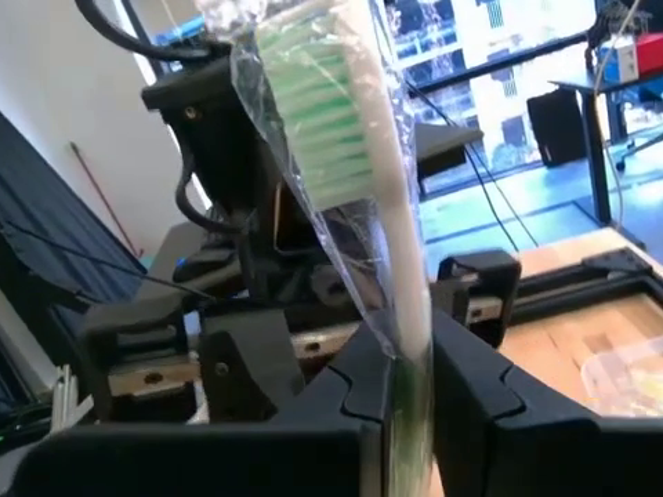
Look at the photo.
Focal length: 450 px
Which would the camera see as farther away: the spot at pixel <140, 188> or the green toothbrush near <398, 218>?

the spot at pixel <140, 188>

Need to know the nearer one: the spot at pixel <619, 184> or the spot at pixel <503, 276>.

the spot at pixel <503, 276>

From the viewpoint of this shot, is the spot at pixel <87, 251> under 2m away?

no

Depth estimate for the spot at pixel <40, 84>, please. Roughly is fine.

roughly 3.3m

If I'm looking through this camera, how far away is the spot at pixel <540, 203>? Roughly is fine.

roughly 2.8m

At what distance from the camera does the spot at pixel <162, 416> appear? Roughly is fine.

roughly 0.2m

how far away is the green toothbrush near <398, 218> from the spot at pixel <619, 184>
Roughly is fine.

roughly 3.1m

